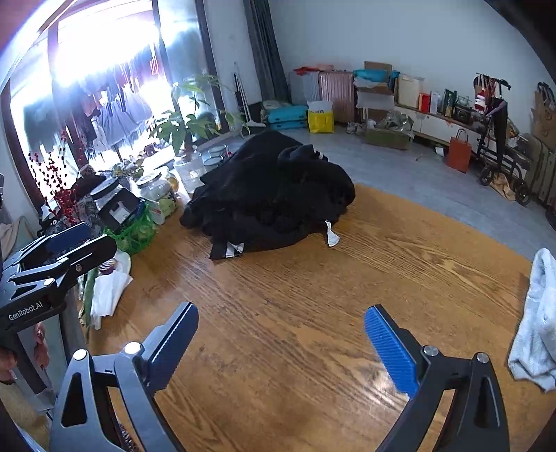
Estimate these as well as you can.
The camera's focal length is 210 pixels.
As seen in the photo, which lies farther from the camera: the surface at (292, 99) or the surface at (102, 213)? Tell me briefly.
The surface at (292, 99), it's more distant.

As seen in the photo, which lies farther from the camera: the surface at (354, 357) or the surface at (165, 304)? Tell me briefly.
The surface at (165, 304), it's more distant.

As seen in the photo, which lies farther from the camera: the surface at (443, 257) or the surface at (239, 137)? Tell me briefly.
The surface at (239, 137), it's more distant.

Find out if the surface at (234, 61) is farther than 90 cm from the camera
yes

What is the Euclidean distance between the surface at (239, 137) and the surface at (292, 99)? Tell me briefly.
They're about 92.7 cm apart.

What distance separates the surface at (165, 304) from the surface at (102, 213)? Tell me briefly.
roughly 29.3 cm

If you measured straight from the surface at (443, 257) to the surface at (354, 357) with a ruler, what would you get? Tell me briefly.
About 25.3 cm, straight-line.

